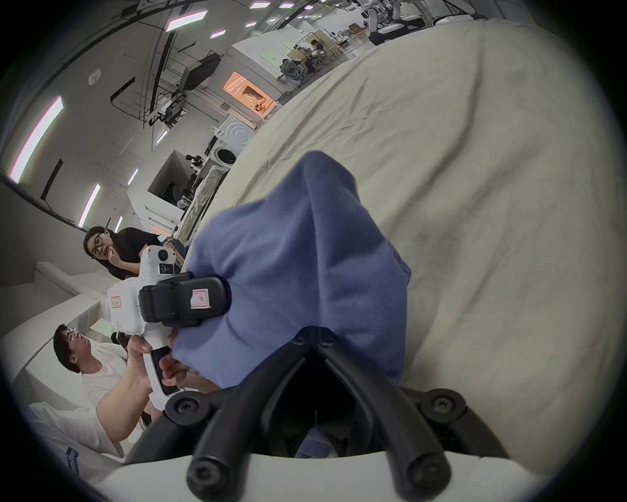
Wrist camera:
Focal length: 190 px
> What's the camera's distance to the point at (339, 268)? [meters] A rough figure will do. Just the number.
0.08
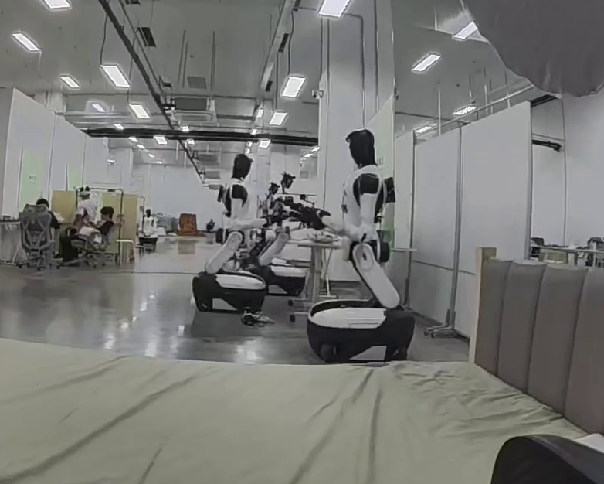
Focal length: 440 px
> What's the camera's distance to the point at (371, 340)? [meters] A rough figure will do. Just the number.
2.81
